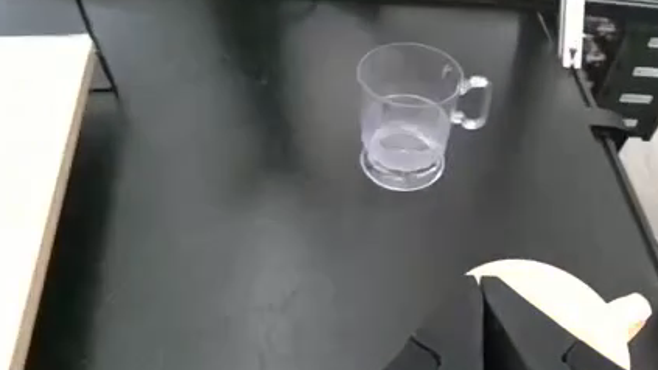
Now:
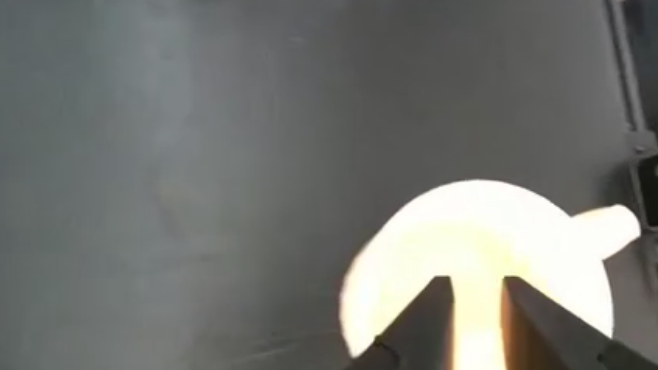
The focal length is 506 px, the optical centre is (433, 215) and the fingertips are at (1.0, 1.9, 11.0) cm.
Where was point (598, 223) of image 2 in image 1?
[623, 305]
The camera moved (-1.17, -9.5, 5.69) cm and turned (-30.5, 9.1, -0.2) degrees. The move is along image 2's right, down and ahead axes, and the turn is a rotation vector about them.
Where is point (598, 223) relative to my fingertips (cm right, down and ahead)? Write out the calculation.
Same point in image 1: (623, 305)
Lens distortion: small
Without the rotation = (623, 305) rotated by (30.5, -9.1, 0.2) degrees = (541, 29)
Shift in y = 29 - 223 = -194 px
Pixels from centre = 29 - 215 = -186 px
Depth = (focal length * move down - pixels from centre * move ahead) / shift = (506 * (-9.5) - (-186) * 5.69) / (-194) = (-4807 - (-1058.34)) / (-194) = -3748.66 / (-194) = 19.3 cm
Right of the camera = (x - centre x) * depth / focal length = (598 - 433) * 19.3 / 506 = 6.3 cm
Down from the camera = (y - centre y) * depth / focal length = (223 - 215) * 19.3 / 506 = 0.3 cm
Offset = (right, down, depth) - fingertips = (6.3, 0.3, 19.3) - (1.0, 1.9, 11.0) = (5.3, -1.6, 8.3) cm
Between the fingers? no
